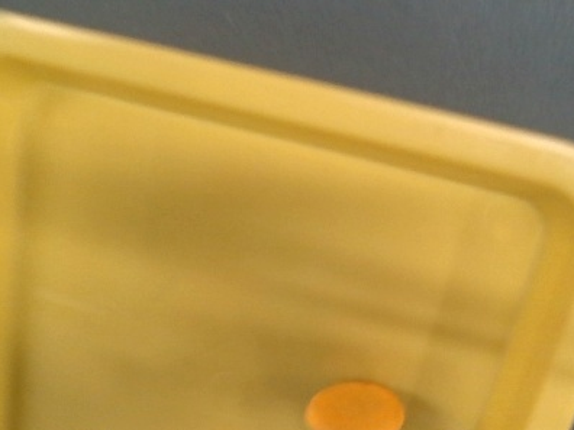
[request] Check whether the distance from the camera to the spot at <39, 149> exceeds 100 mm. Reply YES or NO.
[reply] YES
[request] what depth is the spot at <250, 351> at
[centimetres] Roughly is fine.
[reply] 24 cm.
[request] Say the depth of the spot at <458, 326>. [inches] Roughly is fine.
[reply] I'd estimate 9 in.
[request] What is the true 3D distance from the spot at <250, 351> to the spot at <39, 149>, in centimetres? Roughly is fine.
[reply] 12 cm or so.
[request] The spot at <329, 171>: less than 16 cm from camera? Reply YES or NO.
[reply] NO
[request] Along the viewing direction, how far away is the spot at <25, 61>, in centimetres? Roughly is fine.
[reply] It's 22 cm away.
